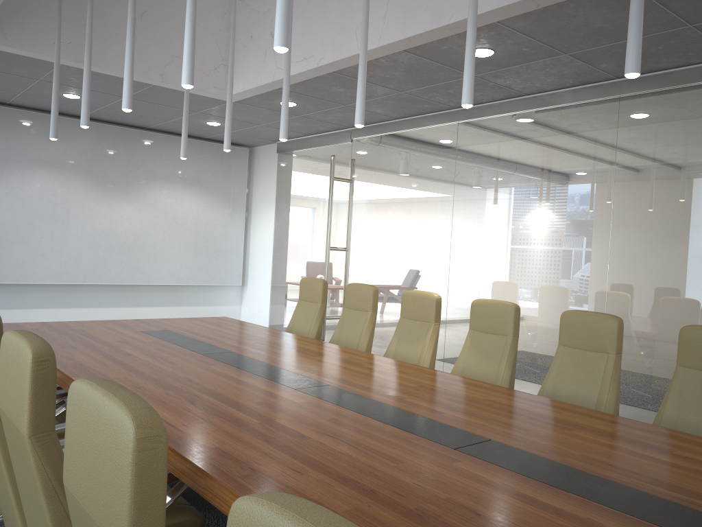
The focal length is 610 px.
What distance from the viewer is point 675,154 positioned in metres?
5.41

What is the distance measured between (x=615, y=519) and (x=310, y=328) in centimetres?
460

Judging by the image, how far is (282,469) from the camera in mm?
2275

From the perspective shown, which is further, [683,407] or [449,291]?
[449,291]

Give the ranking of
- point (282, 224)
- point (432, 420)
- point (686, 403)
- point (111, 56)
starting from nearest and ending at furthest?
point (432, 420) → point (686, 403) → point (111, 56) → point (282, 224)

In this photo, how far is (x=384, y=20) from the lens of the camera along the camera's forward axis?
17.1ft

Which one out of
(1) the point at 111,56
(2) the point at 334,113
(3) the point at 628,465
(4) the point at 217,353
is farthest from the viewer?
(2) the point at 334,113

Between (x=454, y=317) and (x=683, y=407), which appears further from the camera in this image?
(x=454, y=317)

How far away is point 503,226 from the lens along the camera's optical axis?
22.3ft

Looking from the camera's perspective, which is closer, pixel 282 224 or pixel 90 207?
pixel 90 207

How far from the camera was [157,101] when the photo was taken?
25.9 ft

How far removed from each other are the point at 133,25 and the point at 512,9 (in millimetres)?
2689

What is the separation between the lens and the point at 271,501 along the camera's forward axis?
2.57 ft

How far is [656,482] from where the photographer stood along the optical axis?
7.76 feet

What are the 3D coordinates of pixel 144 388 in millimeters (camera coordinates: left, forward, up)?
(1150, 3394, -695)

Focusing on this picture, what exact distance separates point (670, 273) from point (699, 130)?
4.15 feet

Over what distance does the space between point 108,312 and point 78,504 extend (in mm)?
9021

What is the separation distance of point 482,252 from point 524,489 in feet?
16.3

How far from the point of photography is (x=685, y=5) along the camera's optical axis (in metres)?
4.09

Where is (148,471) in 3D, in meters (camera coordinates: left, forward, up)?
(0.38, 1.13, -0.39)

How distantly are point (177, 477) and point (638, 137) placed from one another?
511 cm

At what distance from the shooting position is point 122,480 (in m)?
1.13

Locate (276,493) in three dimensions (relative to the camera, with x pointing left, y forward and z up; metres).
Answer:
(0.10, 0.82, -0.31)
